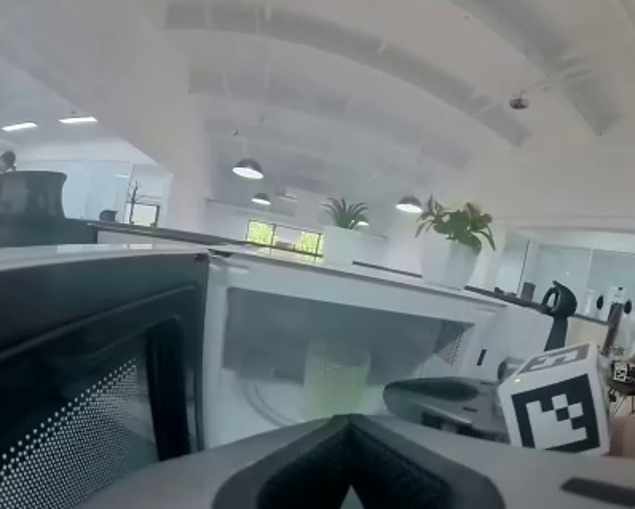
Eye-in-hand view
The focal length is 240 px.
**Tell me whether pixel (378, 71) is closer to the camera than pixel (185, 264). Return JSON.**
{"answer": false}

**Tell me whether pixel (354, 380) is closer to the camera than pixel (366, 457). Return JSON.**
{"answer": false}

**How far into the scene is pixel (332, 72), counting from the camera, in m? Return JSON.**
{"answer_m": 2.98}

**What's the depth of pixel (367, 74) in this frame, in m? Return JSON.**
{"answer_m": 2.86}

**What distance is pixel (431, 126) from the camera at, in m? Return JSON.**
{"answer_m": 3.29}

